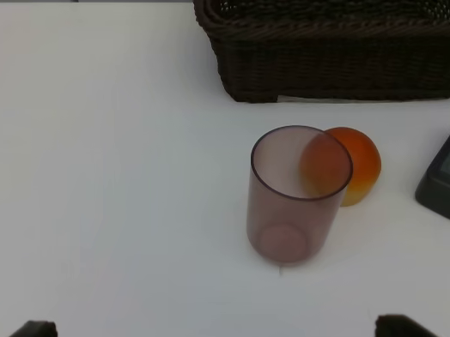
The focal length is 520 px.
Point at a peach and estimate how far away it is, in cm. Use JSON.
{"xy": [364, 162], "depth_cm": 43.9}
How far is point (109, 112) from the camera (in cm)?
53.2
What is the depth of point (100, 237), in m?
0.45
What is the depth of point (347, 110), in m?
0.53
